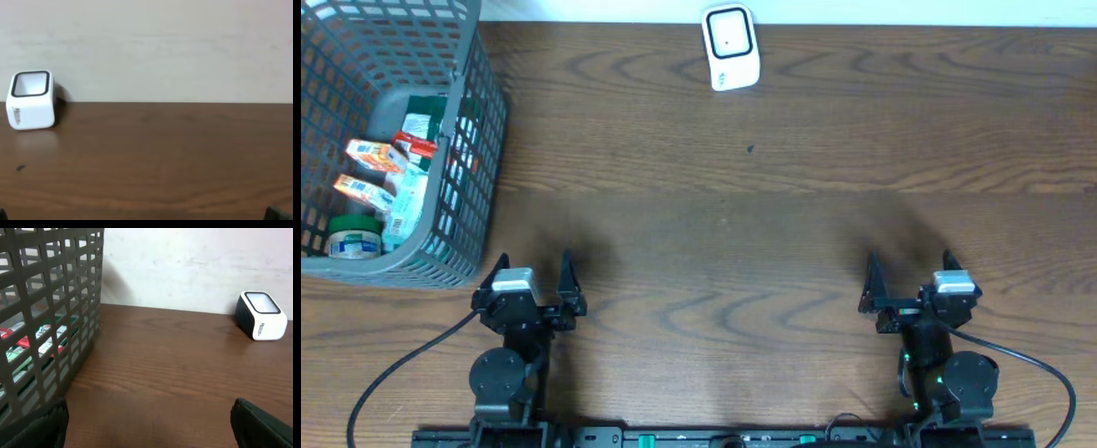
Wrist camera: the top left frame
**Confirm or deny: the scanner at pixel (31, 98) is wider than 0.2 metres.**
No

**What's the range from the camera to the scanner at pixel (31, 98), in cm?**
48.1 centimetres

